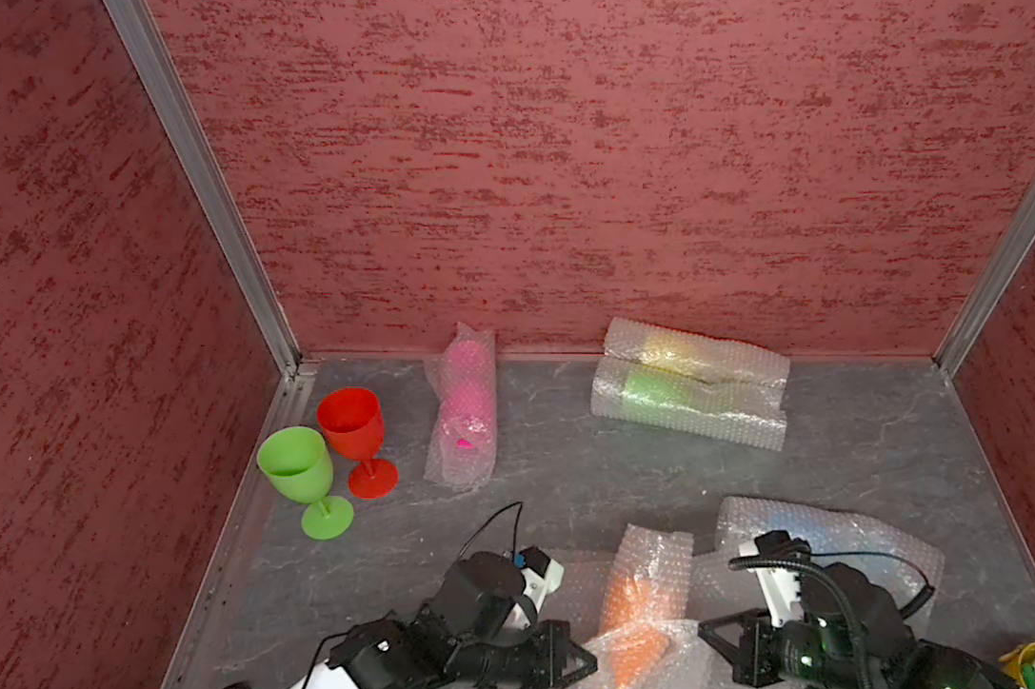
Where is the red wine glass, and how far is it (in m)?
(352, 420), 0.955 m
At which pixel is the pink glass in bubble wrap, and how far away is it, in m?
(463, 427), 1.032 m
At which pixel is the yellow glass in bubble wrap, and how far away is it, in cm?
(705, 358), 112.7 cm
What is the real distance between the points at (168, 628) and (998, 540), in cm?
117.5
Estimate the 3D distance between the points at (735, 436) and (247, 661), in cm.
75.6
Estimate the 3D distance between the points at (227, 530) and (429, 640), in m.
0.633
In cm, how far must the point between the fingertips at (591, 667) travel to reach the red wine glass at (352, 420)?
47.4
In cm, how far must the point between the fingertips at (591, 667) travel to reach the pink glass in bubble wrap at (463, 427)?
42.9
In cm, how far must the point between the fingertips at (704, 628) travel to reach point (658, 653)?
5.8
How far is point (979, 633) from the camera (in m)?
0.923
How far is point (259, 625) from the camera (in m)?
0.921
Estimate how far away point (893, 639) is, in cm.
57.2
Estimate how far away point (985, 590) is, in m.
0.963
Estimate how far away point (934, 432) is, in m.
1.148
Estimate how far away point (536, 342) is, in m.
1.246
